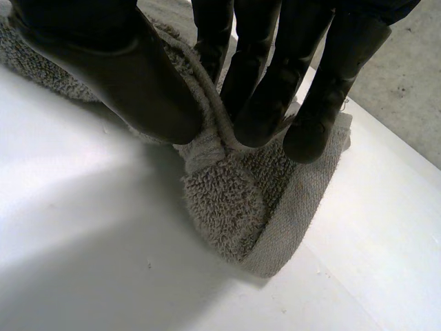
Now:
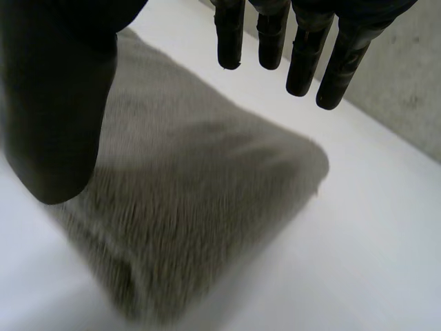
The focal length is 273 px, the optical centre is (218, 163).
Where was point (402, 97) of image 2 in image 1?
[389, 86]
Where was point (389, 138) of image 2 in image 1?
[375, 126]
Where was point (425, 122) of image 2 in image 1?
[410, 112]
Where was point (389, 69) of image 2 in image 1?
[380, 58]
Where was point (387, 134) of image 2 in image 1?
[373, 122]
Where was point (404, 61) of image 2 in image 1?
[395, 51]
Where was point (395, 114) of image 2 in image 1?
[382, 103]
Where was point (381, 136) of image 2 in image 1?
[367, 122]
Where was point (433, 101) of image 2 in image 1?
[419, 92]
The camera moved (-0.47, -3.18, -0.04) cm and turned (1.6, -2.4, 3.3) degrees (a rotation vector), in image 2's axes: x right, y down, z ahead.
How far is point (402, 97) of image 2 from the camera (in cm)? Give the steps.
Match in image 1: (389, 86)
Lens distortion: small
Without the rotation = (389, 86) rotated by (-1.6, 2.4, -3.3) degrees = (399, 82)
Parallax in y = 82 - 97 = -15 px
Pixels from centre = 82 - 163 = -81 px
Depth = (focal length * move down - pixels from centre * move ahead) / parallax = (273 * (-3.18) - (-81) * (-0.04)) / (-15) = (-868.14 - 3.24) / (-15) = -871.38 / (-15) = 58.1 cm
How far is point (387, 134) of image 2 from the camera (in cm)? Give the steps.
Match in image 1: (373, 122)
Lens distortion: small
Without the rotation = (373, 122) rotated by (-1.6, 2.4, -3.3) degrees = (385, 119)
Parallax in y = 119 - 134 = -15 px
Pixels from centre = 119 - 163 = -44 px
Depth = (focal length * move down - pixels from centre * move ahead) / parallax = (273 * (-3.18) - (-44) * (-0.04)) / (-15) = (-868.14 - 1.76) / (-15) = -869.9 / (-15) = 58.0 cm
